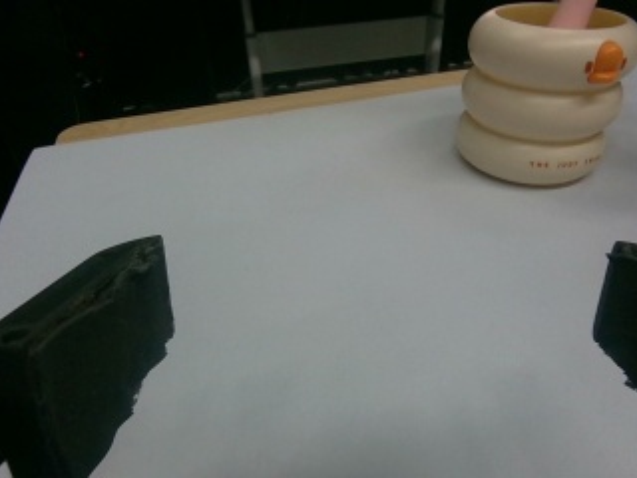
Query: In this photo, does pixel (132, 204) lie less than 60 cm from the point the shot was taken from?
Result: yes
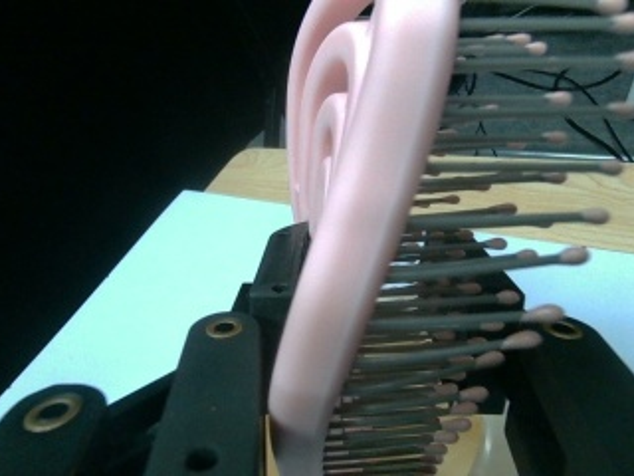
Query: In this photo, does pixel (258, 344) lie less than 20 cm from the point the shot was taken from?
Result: yes
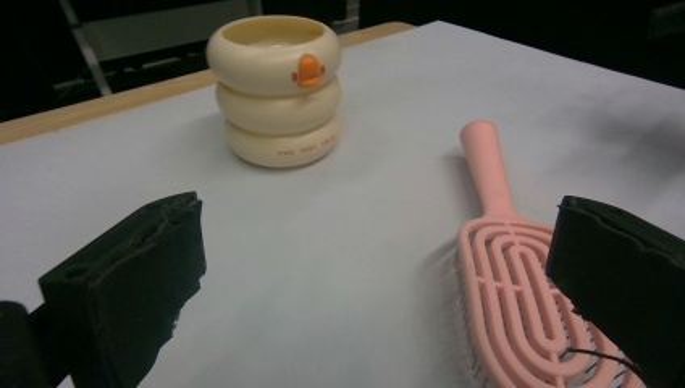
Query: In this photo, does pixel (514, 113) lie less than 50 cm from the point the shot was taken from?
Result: yes
